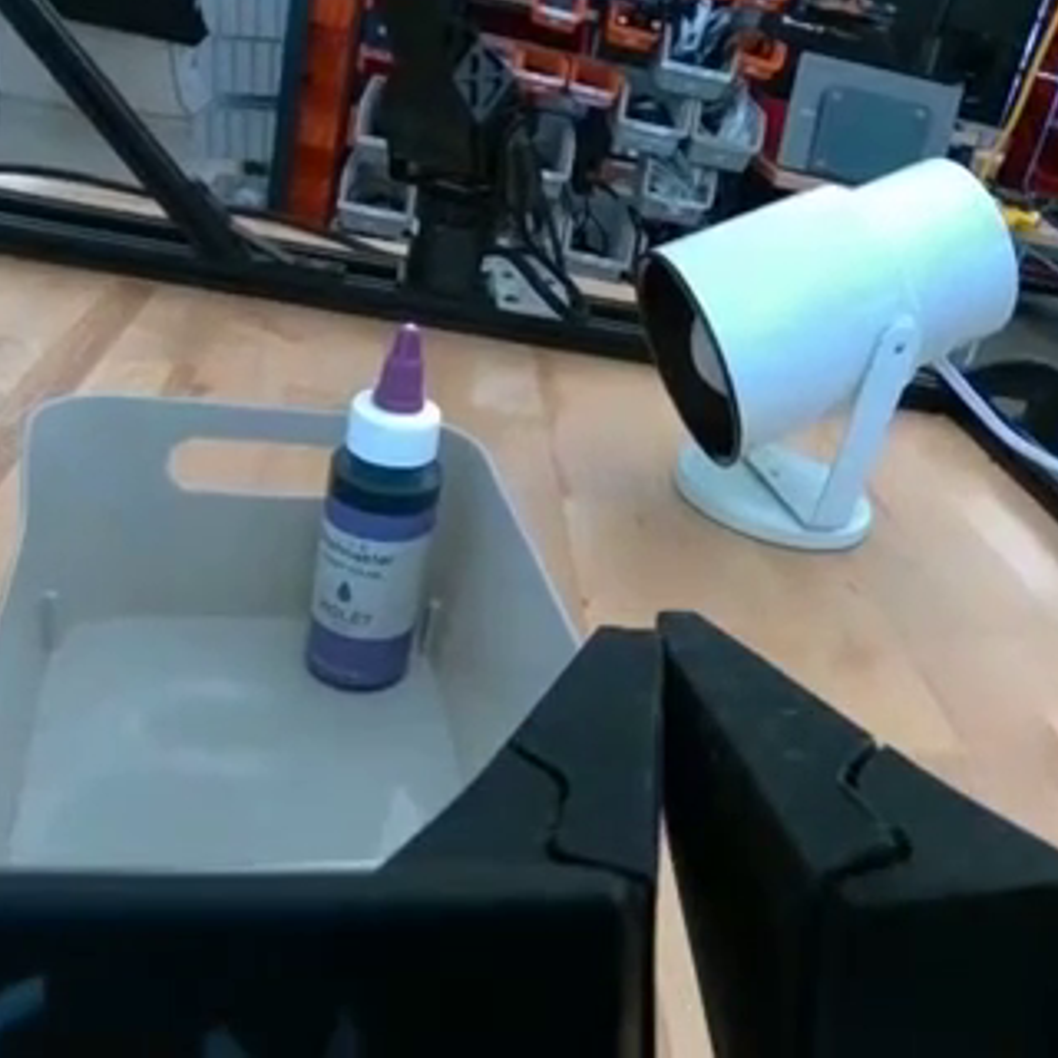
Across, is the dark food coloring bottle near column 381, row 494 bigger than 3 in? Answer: no
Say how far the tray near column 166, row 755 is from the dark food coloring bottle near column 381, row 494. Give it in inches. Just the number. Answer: 3.8
